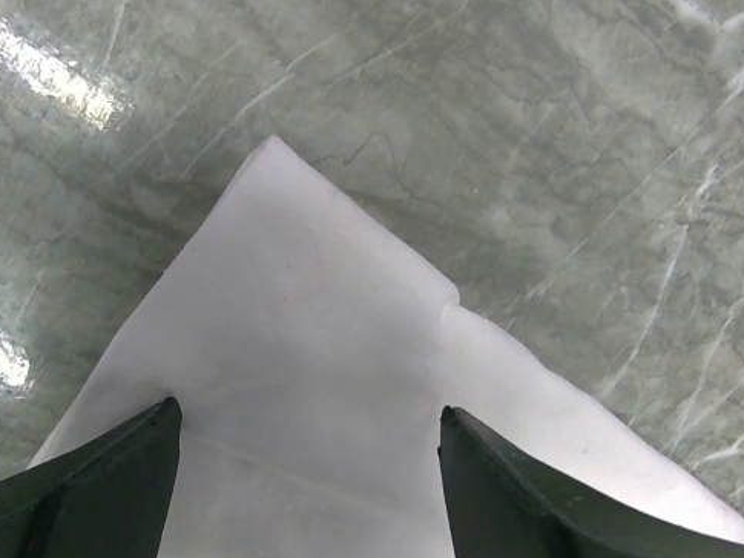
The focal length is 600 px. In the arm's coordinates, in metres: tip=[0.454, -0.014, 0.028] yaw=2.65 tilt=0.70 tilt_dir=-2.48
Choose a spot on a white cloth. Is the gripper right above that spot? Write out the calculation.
White cloth: at (310, 345)
Spot straight below the gripper: (293, 401)
Gap right in the image ~ 0.005 m
Gap up in the image ~ 0.015 m
Image right, in the arm's axes = (cos(yaw), sin(yaw)) = (cos(2.65), sin(2.65)) = (-0.882, 0.472)
Image up, in the arm's axes = (-sin(yaw), cos(yaw)) = (-0.472, -0.882)
Move = gap right * image right + gap up * image up = 0.005 * (-0.882, 0.472) + 0.015 * (-0.472, -0.882) = (-0.011, -0.011) m
New position = tip + move = (0.454, -0.014) + (-0.011, -0.011) = (0.443, -0.025) m
Length of the move = sqrt((-0.011)**2 + (-0.011)**2) = 0.016 m
Lined up (within 0.02 m)? 0.016 < 0.02, so yes
